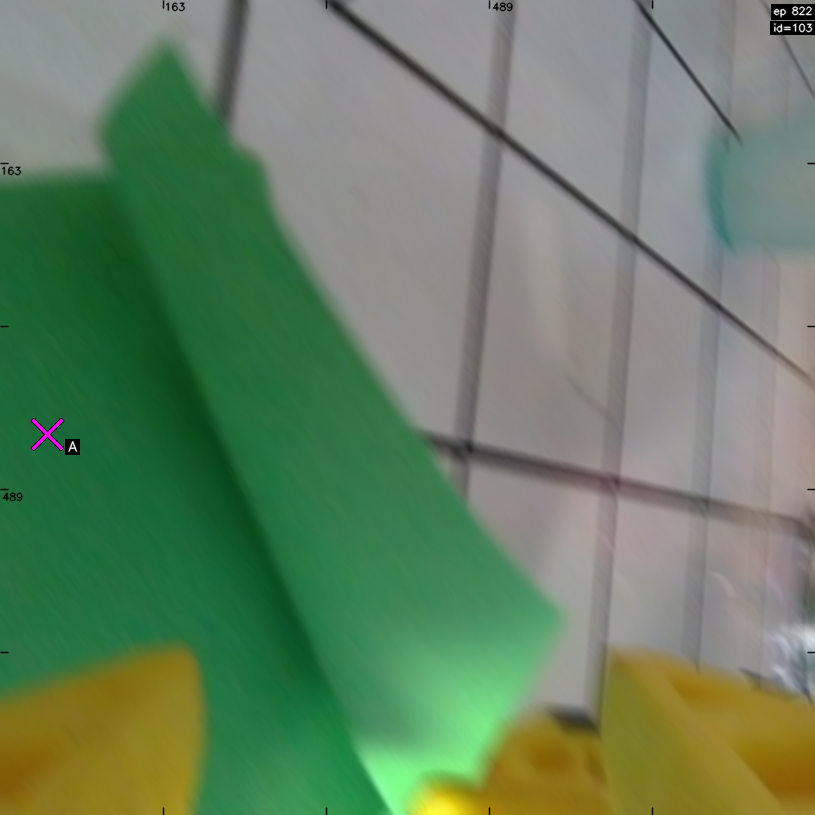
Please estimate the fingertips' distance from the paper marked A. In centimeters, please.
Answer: 8.1 cm
